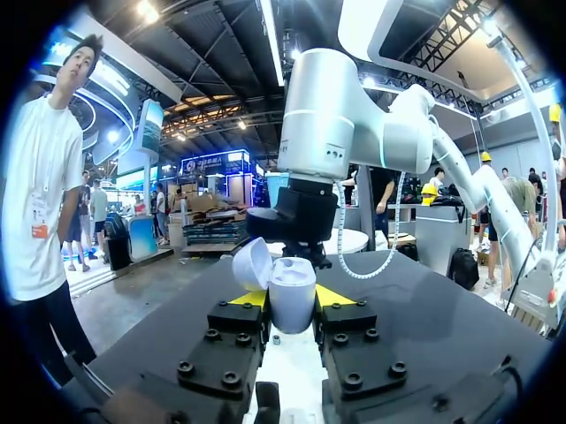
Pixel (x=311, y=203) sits 0.226 metres from the camera.
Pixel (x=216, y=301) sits 0.341 metres from the camera.
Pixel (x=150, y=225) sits 2.496 metres from the camera.
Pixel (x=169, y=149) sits 5.261 metres from the camera.
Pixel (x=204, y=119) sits 5.023 metres from the camera.
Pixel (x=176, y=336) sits 0.203 metres from the camera.
